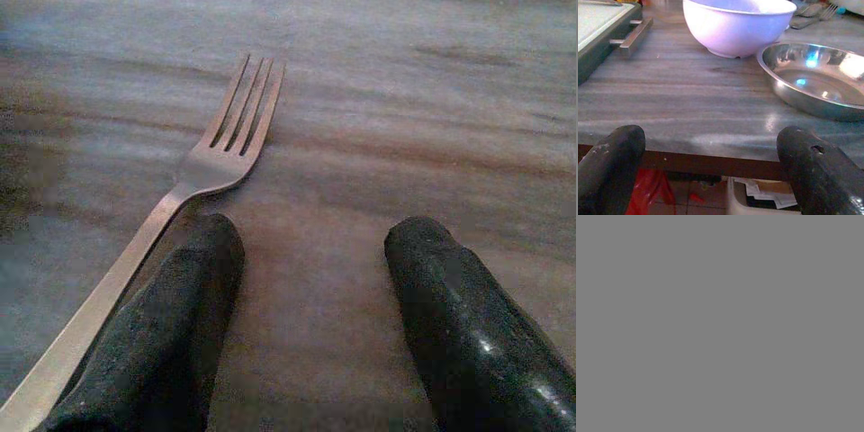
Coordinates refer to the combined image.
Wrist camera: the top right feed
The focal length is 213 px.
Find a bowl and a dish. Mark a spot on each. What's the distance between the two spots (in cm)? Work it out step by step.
Bowl: pixel (738, 23), depth ≈ 22.1 cm
Dish: pixel (817, 79), depth ≈ 23.9 cm
Gap across the image ≈ 10.7 cm
Depth gap = 23.9 - 22.1 = 1.8 cm
Straight-line distance = √(gap across the image² + depth gap²) = √(10.7² + 1.8²) = 10.9 cm
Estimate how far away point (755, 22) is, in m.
0.220
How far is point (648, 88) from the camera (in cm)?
21.2
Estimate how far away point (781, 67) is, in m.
0.246
